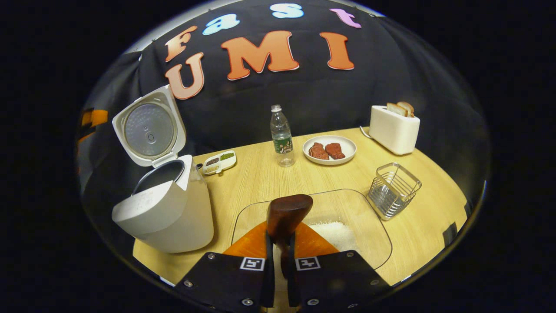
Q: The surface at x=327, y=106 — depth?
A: The surface at x=327, y=106 sits about 26.0 inches away.
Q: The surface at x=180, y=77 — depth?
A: The surface at x=180, y=77 sits about 20.9 inches away.
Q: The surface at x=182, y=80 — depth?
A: The surface at x=182, y=80 sits about 21.5 inches away.
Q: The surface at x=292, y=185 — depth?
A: The surface at x=292, y=185 sits about 15.6 inches away.
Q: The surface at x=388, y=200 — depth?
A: The surface at x=388, y=200 sits about 8.7 inches away.
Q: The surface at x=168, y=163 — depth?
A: The surface at x=168, y=163 sits about 13.1 inches away.
